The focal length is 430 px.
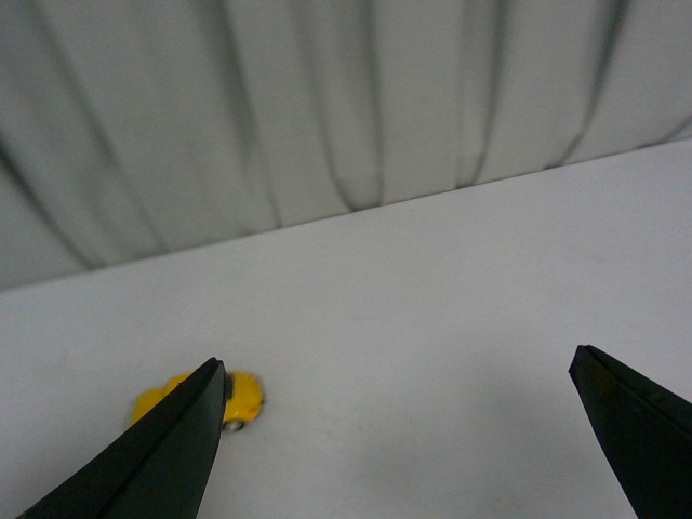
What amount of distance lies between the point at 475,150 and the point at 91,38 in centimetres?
39.8

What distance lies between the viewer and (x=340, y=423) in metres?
0.341

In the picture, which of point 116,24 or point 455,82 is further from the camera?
point 455,82

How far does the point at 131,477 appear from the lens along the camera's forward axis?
69 mm

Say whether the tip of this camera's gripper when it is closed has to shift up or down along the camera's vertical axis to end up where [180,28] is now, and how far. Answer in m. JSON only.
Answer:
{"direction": "up", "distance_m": 0.218}

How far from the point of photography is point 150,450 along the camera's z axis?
2.90 inches

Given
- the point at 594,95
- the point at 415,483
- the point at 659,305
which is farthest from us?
the point at 594,95

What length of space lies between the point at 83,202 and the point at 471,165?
44.0 cm

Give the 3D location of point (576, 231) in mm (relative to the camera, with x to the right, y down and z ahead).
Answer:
(256, -36, 475)

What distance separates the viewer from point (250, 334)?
1.380 ft

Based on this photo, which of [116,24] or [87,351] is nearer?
[116,24]

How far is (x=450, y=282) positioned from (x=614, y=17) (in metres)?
0.315

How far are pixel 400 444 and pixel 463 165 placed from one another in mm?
342

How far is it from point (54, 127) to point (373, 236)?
1.097 ft

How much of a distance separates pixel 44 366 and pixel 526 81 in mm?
565

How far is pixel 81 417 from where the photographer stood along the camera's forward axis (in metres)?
0.372

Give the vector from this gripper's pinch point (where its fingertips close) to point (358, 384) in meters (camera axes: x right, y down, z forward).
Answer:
(0.002, 0.079, 0.265)

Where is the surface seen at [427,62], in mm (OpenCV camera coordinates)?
(77, -191, 404)

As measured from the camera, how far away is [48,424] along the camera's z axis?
372 millimetres

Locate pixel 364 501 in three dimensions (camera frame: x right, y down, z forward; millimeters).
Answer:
(13, 164, 296)

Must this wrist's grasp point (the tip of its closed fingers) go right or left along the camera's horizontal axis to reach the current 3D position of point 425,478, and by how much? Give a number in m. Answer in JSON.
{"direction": "right", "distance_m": 0.048}

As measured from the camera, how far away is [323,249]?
504mm

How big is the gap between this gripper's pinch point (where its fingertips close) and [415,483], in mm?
243

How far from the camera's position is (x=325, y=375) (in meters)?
0.376

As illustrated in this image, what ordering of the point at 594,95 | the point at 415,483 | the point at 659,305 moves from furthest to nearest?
the point at 594,95 → the point at 659,305 → the point at 415,483

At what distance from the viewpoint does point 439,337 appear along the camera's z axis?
39.2 centimetres

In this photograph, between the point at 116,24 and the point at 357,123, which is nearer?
the point at 116,24
